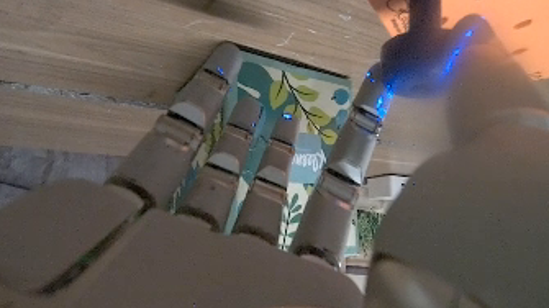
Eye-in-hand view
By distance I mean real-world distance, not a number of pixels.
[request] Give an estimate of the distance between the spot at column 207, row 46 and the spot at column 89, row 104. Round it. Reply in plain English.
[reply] Straight-line distance, the spot at column 207, row 46 to the spot at column 89, row 104: 0.17 m.
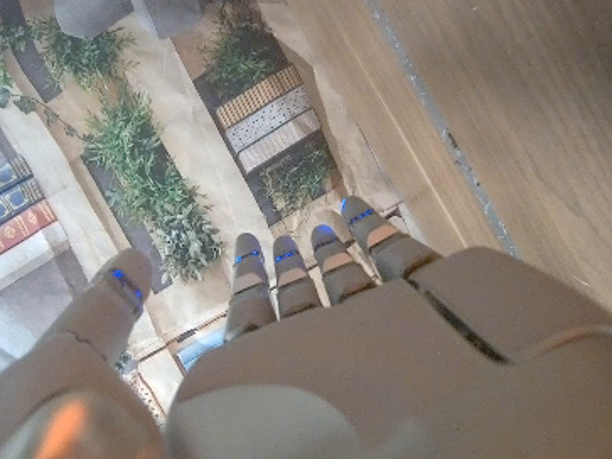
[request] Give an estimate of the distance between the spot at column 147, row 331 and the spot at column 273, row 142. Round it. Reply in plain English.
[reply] Straight-line distance, the spot at column 147, row 331 to the spot at column 273, row 142: 0.30 m.
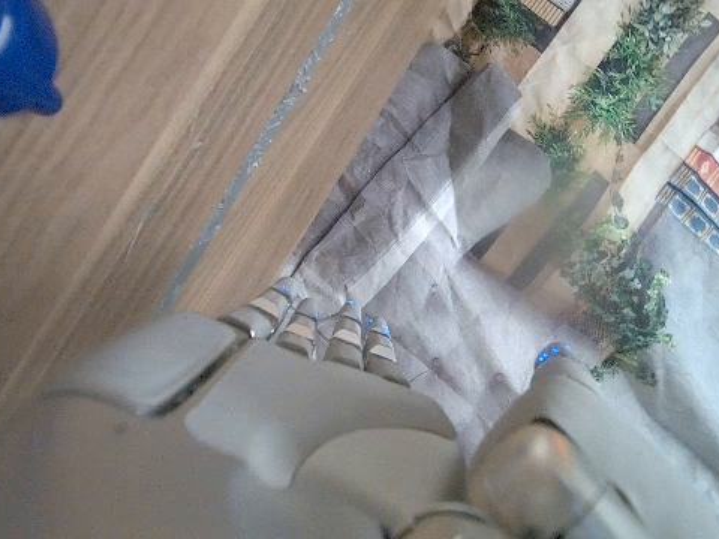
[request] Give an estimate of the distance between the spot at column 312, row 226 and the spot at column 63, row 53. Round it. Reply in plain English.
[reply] Straight-line distance, the spot at column 312, row 226 to the spot at column 63, row 53: 0.39 m.
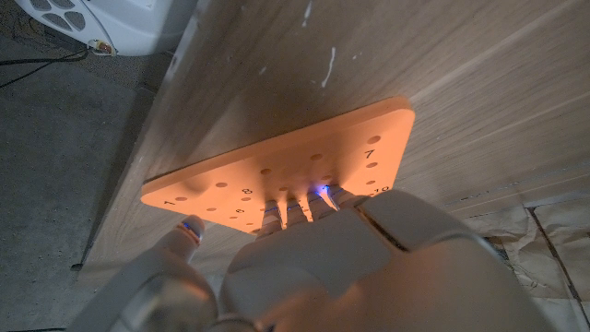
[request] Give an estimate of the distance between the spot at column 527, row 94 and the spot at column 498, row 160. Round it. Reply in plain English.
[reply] Straight-line distance, the spot at column 527, row 94 to the spot at column 498, row 160: 0.07 m.
